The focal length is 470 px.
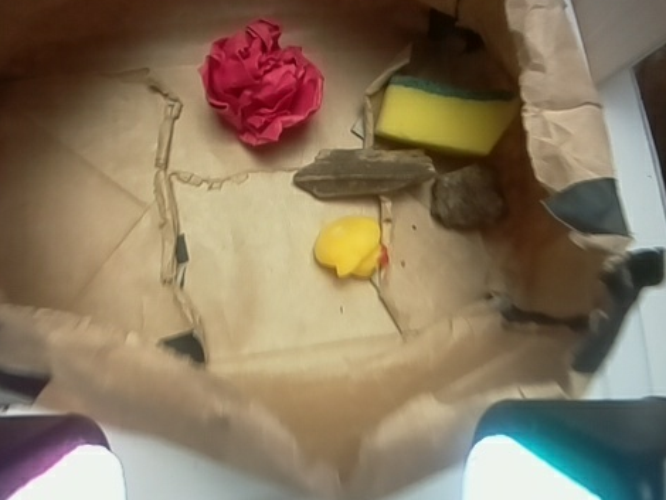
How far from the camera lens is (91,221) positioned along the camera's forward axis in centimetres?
22.1

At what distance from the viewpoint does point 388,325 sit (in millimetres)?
240

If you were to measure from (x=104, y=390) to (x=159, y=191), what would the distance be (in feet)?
0.46

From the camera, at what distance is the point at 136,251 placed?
22.3 centimetres

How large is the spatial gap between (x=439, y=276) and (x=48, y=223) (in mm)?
200

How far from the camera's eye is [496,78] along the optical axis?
23.3 centimetres

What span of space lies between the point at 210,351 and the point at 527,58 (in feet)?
0.58

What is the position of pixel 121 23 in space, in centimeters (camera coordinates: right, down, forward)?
(-10.8, -11.8, 23.2)

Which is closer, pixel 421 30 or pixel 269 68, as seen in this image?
pixel 269 68

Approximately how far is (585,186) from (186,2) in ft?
0.67

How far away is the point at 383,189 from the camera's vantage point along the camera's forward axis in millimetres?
233

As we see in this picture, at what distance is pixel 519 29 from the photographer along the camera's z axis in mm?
155

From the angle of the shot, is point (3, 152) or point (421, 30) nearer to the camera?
point (3, 152)

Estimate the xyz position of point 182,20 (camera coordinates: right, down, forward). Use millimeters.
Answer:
(-78, -121, 240)

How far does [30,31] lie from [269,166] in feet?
0.43

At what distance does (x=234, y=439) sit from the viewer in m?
0.11

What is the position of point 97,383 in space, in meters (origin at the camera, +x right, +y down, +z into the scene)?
(-0.056, 0.031, 0.103)

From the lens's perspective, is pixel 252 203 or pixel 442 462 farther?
pixel 252 203

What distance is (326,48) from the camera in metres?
0.26

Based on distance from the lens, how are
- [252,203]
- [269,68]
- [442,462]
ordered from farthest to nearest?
[252,203] > [269,68] > [442,462]

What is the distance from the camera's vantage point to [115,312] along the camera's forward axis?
0.710 feet

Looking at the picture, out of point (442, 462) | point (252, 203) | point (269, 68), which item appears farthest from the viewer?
point (252, 203)

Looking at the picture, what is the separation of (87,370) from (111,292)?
5.01 inches
